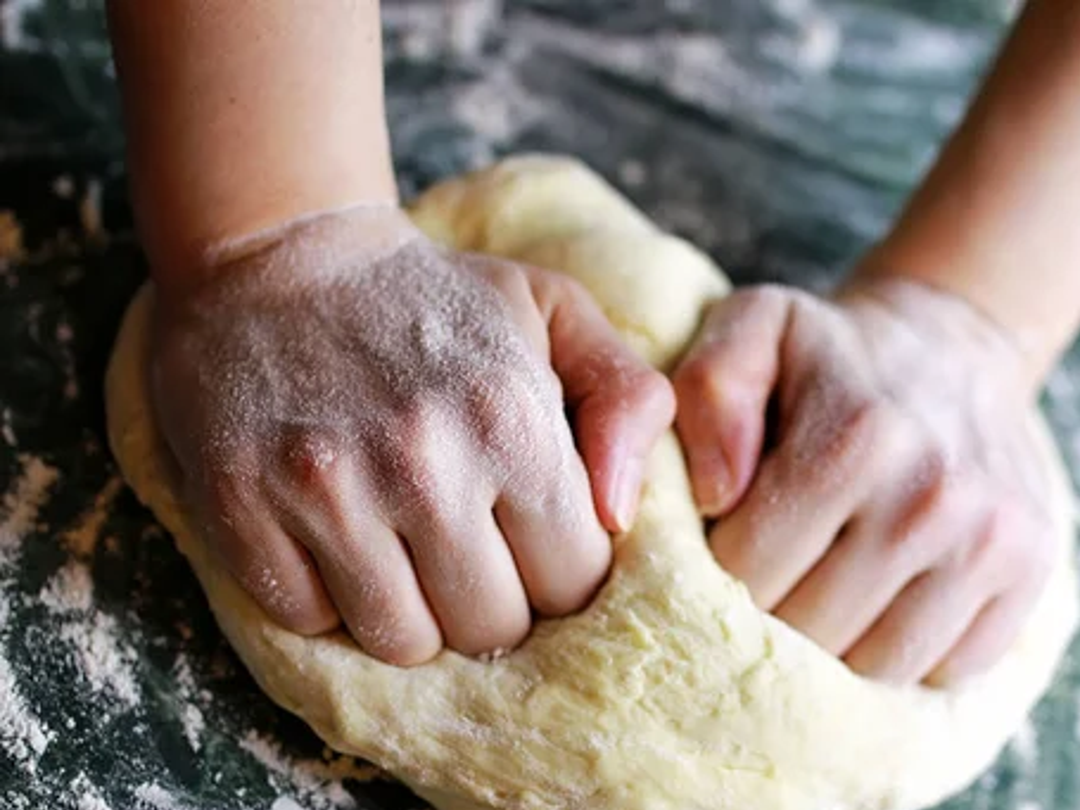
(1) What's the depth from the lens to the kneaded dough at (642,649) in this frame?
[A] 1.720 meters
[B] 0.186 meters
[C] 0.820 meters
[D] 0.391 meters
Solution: D
